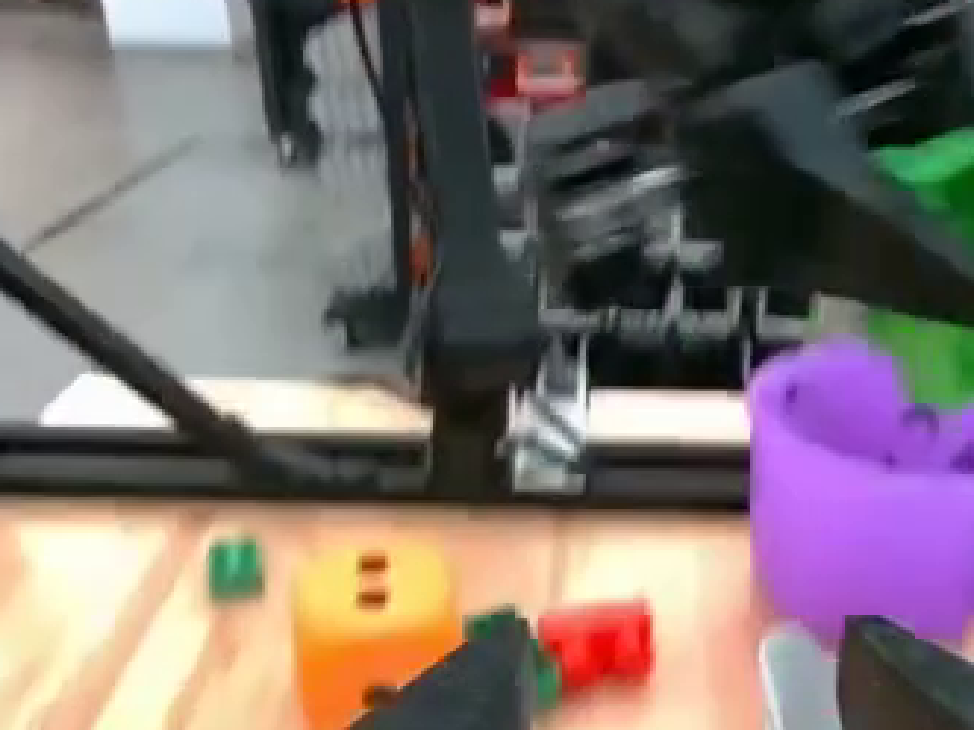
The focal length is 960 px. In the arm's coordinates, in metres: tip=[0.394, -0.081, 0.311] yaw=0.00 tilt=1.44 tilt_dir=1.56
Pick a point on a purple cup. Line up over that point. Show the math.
Purple cup: at (904, 501)
Spot straight below the gripper: below the image
Gap right in the image: about 0.156 m
Gap up in the image: about 0.335 m
Image right, in the arm's axes = (cos(yaw), sin(yaw)) = (cos(0.00), sin(0.00)) = (1.000, 0.000)
Image up, in the arm's axes = (-sin(yaw), cos(yaw)) = (0.000, 1.000)
Move = gap right * image right + gap up * image up = 0.156 * (1.000, 0.000) + 0.335 * (0.000, 1.000) = (0.156, 0.335) m
New position = tip + move = (0.394, -0.081) + (0.156, 0.335) = (0.550, 0.254) m
Length of the move = sqrt(0.156^2 + 0.335^2) = 0.370 m
Lined up already (within 0.02 m)? 0.370 >= 0.02, so no
